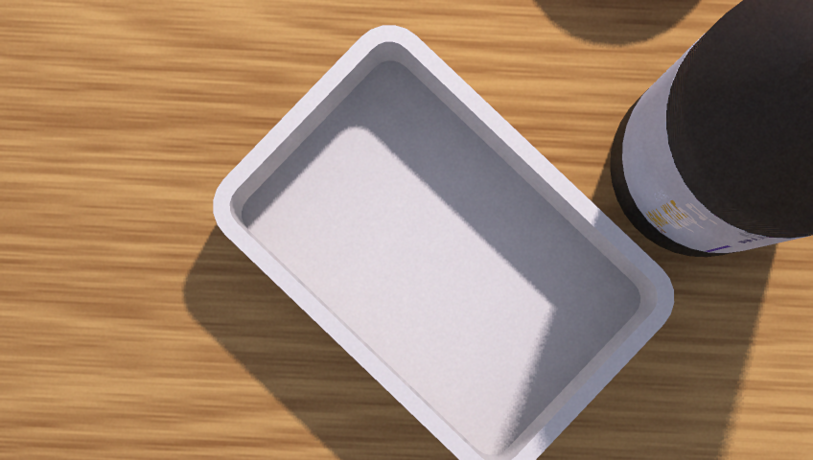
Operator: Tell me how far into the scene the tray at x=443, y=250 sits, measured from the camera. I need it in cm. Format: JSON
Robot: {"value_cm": 69}
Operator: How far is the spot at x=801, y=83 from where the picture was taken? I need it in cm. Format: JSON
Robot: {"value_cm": 45}
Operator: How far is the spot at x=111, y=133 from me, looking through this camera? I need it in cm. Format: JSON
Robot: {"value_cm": 69}
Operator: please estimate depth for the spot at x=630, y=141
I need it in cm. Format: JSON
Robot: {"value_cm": 63}
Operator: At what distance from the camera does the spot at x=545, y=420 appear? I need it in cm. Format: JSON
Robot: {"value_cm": 65}
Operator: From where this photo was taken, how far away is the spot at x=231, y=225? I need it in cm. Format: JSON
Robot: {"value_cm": 64}
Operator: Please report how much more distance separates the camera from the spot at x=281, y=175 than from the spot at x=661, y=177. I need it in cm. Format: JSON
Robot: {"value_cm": 11}
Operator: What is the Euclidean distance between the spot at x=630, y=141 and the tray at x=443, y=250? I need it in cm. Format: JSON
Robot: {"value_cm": 10}
